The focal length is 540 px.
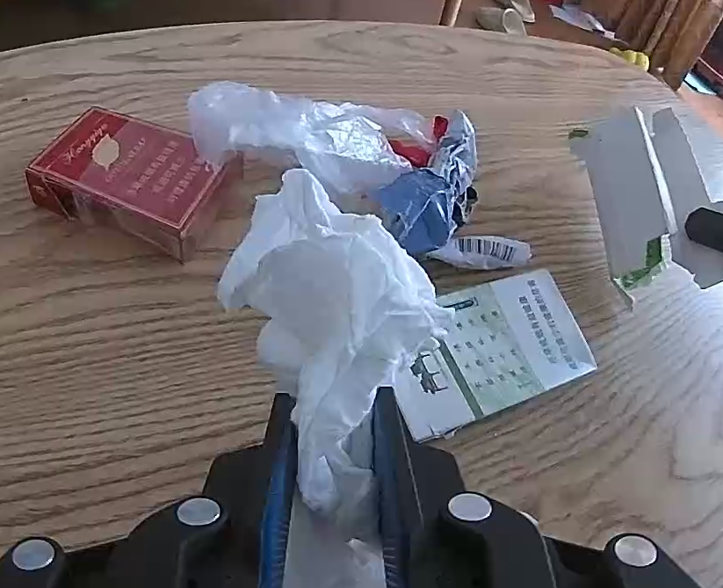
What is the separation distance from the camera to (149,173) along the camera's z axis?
21.5 cm

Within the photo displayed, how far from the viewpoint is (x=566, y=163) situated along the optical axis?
13.55 inches

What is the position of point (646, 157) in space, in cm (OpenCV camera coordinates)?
(15.3, -7.1, 25.3)

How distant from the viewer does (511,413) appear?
0.217 meters

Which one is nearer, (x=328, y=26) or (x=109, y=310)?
(x=109, y=310)

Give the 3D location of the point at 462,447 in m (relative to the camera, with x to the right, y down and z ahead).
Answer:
(0.040, 0.060, 0.203)

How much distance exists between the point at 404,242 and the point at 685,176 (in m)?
0.170

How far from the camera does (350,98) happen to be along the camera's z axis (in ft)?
1.068

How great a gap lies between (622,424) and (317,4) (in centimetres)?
149.1

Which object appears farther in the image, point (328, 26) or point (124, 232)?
point (328, 26)

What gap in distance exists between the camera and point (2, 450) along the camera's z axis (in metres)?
0.155

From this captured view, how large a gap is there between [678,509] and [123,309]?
0.262 meters

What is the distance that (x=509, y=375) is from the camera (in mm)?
215

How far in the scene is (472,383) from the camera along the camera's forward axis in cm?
20.9

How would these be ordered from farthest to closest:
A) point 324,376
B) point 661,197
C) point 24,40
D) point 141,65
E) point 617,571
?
point 24,40, point 141,65, point 661,197, point 324,376, point 617,571

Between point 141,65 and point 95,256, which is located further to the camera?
point 141,65

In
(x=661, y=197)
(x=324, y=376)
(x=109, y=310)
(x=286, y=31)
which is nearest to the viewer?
(x=324, y=376)

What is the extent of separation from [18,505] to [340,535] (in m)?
0.121

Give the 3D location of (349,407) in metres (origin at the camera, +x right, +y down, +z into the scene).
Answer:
(-0.002, 0.023, 0.108)

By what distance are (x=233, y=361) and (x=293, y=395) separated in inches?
3.81

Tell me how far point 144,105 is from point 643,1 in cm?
214.2

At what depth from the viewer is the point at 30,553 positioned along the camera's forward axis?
0.198ft

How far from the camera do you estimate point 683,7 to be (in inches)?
60.54
